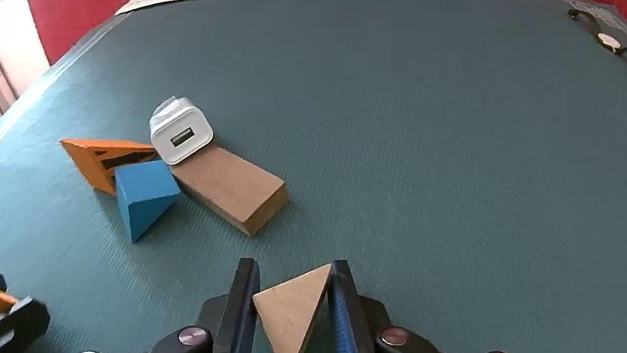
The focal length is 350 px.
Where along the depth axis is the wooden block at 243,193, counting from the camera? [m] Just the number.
0.153
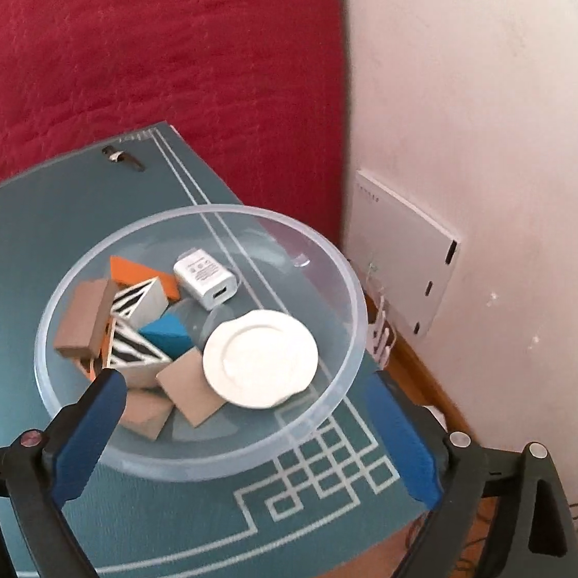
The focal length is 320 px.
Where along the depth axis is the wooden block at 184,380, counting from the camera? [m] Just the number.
0.178
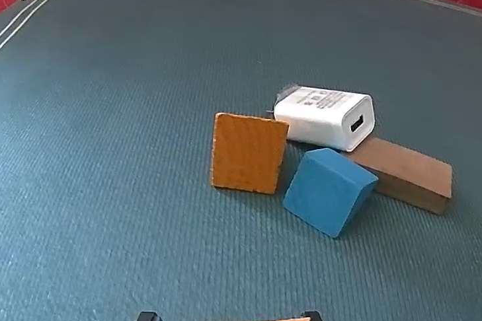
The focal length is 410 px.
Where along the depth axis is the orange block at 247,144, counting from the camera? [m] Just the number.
0.166
